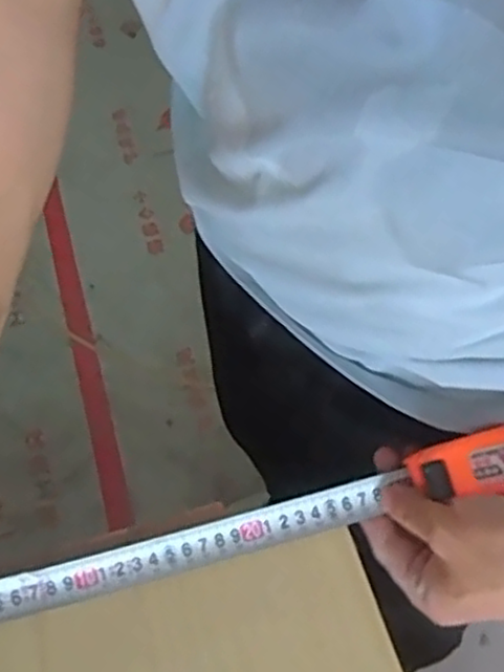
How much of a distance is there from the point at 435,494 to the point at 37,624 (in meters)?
0.235

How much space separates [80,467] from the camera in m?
1.269

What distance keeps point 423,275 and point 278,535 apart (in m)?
0.199

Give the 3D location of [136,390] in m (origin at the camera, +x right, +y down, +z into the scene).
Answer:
(-0.212, 0.100, 1.350)

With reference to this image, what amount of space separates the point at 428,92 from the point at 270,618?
0.307 m

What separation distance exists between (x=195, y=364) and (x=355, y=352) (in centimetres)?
94.5

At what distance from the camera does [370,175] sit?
0.288m

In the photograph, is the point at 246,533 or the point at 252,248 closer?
the point at 252,248

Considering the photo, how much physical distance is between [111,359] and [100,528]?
32.1 cm

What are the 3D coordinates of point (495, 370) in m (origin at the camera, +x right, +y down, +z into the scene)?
(0.128, 0.018, 0.391)

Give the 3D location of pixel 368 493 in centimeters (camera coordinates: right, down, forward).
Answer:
(7.1, 9.6, 45.2)

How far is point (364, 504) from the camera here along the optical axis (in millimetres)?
450

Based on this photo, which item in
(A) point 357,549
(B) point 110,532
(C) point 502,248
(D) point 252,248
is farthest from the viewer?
(B) point 110,532

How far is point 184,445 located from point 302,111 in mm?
1040

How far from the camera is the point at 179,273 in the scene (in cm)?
150.2

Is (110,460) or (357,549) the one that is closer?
(357,549)

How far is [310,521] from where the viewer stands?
1.462 ft

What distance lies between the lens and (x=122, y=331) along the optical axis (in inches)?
55.05

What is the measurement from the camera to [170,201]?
1566 mm

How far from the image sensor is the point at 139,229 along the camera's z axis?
1530mm

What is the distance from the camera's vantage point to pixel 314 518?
44.6 cm

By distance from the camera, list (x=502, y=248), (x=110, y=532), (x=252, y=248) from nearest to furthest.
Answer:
(x=502, y=248) → (x=252, y=248) → (x=110, y=532)

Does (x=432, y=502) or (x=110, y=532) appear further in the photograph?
(x=110, y=532)
